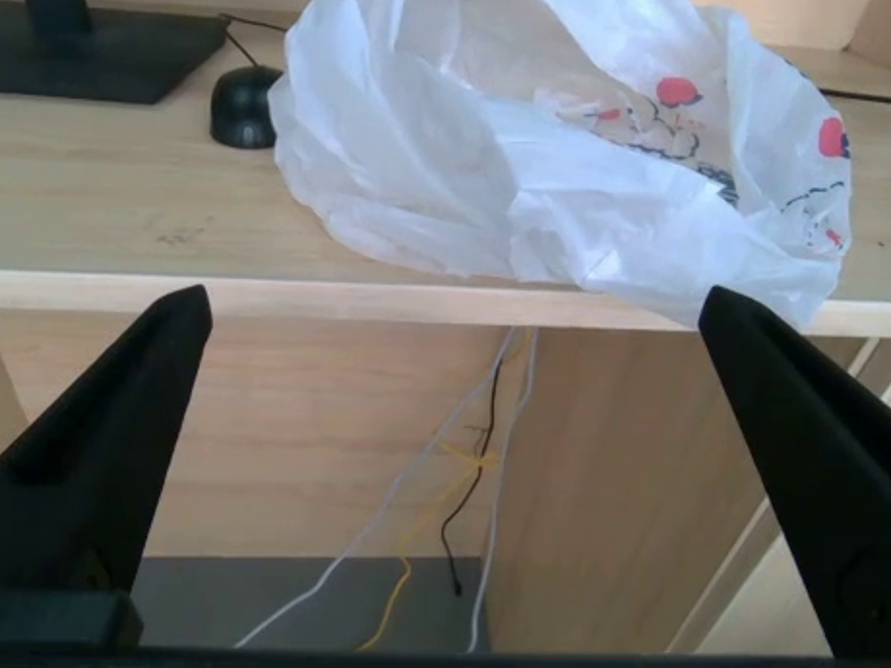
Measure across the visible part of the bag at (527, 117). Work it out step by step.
Physical size ≈ 28.0 cm
Opposite edges: (289, 68), (848, 183)
Size in pixels = √((848 - 289)² + (183 - 68)²) = 571 px
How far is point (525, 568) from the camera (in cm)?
88.1
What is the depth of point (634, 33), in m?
0.40
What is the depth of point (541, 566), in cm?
80.7
